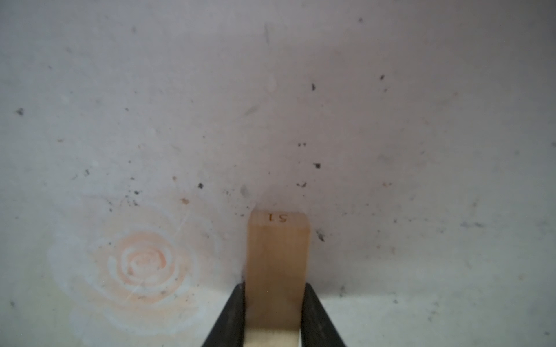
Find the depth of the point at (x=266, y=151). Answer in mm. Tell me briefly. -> Roughly 82 millimetres from the viewpoint.
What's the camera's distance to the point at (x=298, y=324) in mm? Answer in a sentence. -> That's 82 millimetres.
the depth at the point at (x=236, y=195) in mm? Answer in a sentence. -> I'd say 87 millimetres.
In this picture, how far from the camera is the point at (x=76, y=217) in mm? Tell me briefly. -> 92 millimetres.
